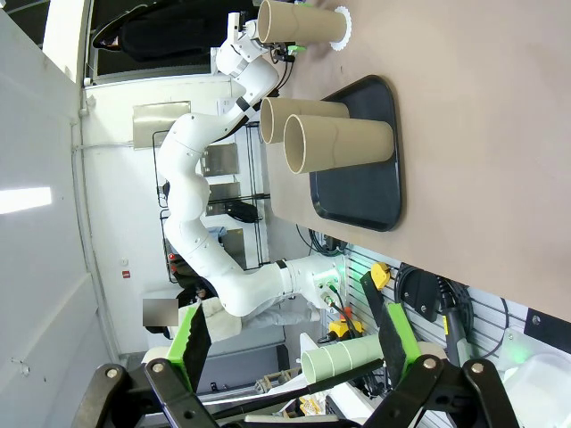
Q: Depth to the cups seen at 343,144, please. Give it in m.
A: 0.44 m
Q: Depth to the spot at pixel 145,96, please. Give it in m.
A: 3.90 m
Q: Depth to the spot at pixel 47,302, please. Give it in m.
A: 2.31 m
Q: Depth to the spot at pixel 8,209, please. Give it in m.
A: 1.82 m
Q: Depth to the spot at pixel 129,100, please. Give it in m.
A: 3.84 m
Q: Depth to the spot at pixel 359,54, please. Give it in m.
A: 0.52 m
